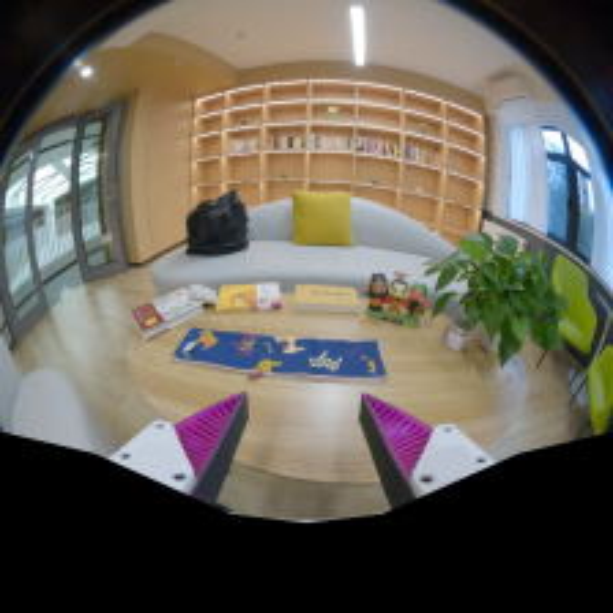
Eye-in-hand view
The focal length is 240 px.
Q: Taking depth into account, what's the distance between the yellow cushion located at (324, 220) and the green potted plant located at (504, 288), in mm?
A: ~1239 mm
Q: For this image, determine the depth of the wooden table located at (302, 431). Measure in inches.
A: ~14.8 in
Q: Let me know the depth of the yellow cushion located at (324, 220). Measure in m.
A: ~1.484 m
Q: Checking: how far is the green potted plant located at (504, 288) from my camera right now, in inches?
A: ~16.2 in
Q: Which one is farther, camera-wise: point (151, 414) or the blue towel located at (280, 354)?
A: point (151, 414)
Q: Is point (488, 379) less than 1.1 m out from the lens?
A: yes
